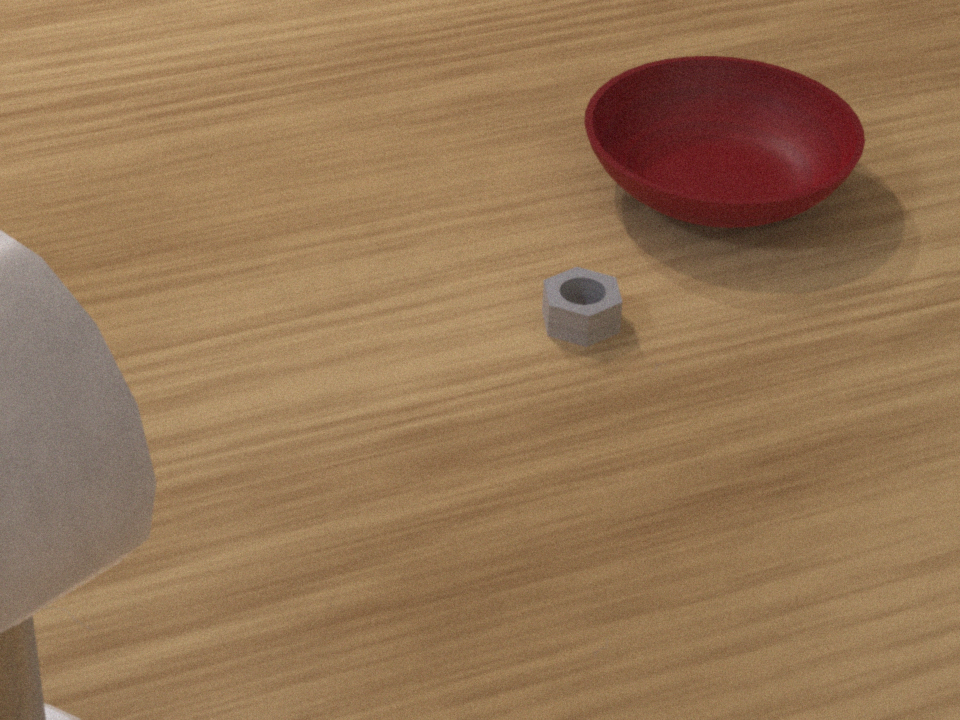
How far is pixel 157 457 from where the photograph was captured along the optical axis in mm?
728

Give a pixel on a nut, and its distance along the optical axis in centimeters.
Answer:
[581, 306], 77.8 centimeters

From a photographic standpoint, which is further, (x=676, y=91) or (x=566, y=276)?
(x=676, y=91)

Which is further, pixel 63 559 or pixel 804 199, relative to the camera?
pixel 804 199

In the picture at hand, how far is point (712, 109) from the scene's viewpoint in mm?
889

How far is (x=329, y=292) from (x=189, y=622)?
17.2cm

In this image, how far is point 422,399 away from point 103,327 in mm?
117

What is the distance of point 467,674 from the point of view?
2.149ft

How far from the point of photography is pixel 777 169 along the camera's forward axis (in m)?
0.869

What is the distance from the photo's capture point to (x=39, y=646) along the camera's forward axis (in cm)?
65.9

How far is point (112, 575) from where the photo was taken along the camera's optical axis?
2.243 ft

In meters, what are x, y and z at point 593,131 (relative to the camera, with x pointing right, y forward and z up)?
(0.042, 0.842, 0.085)

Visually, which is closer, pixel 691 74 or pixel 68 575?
pixel 68 575

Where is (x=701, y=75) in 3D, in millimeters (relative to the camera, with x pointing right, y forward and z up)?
(87, 888, 112)

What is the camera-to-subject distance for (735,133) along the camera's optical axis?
88.5cm

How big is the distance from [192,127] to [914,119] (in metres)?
0.290

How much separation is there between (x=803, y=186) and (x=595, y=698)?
279mm

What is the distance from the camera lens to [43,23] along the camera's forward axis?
0.950m
